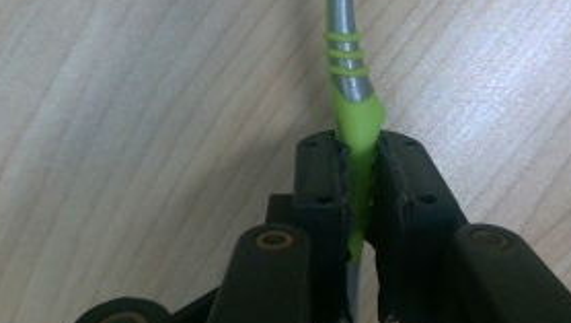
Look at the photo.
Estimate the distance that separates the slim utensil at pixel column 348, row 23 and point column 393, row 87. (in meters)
~0.033 meters
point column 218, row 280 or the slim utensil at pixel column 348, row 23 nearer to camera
The slim utensil at pixel column 348, row 23 is in front.
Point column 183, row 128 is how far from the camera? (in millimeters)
The depth is 115 millimeters.
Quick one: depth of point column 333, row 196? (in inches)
The depth is 3.1 inches.
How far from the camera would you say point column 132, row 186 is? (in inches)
That's 4.6 inches.
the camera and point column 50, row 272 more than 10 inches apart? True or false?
false
